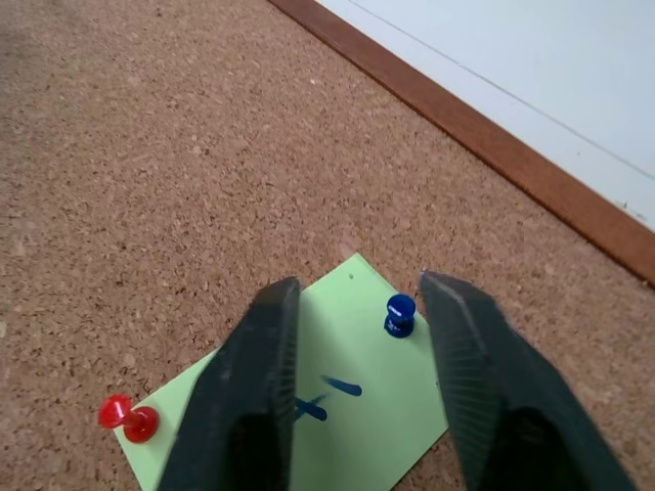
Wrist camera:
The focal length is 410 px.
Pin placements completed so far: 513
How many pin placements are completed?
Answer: So far, 513 pin placements have been completed.
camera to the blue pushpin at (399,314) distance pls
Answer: The blue pushpin at (399,314) sits about 9.6 centimetres away.
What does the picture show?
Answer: Two dark gripper fingers reach over a green note pinned to a cork board with a red and a blue pushpin.
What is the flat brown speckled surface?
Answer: A cork board
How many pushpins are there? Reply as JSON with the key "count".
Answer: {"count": 2}
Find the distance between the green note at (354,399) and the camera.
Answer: 9.5 centimetres from the camera.
